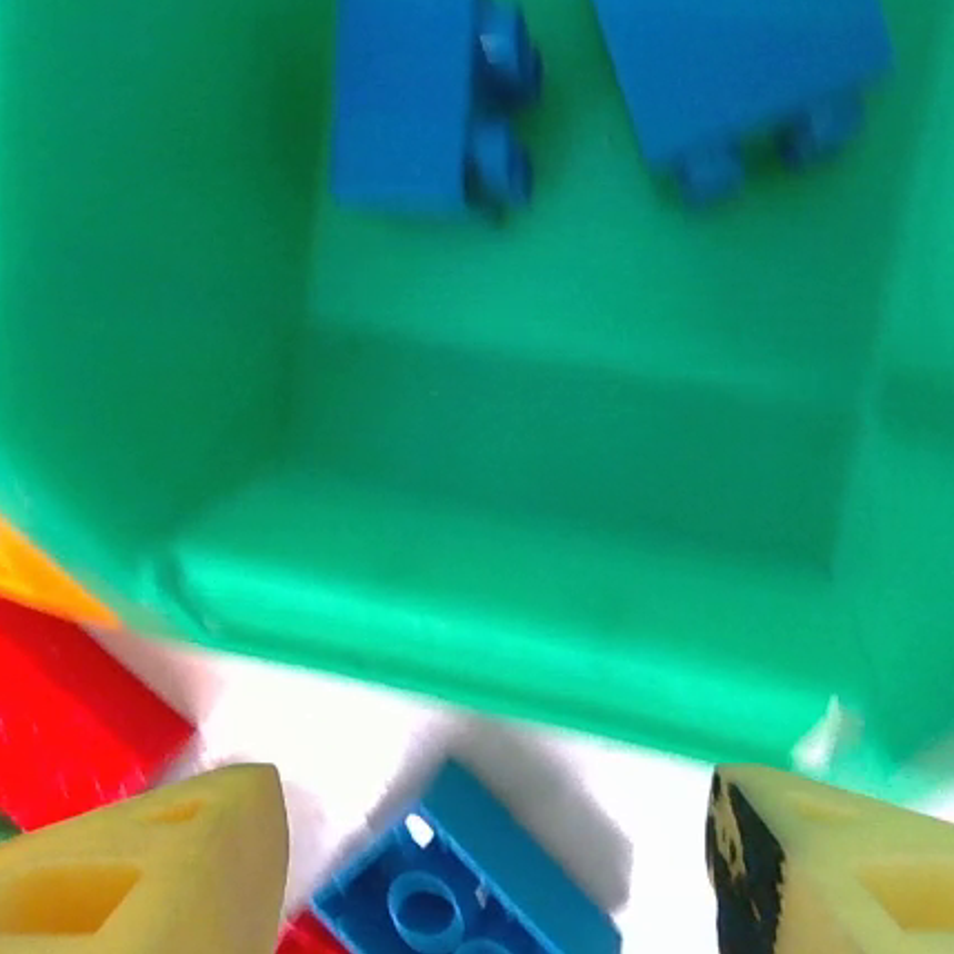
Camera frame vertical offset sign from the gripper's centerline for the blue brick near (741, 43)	Up.
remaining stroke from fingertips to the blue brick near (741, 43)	2.1 inches.
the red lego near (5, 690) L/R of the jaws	Left.
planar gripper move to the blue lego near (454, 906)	Left by 0.2 inches / down by 2.5 inches.
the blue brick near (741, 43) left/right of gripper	Right.
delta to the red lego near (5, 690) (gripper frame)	Left by 3.8 inches / down by 1.6 inches / forward by 2.7 inches.
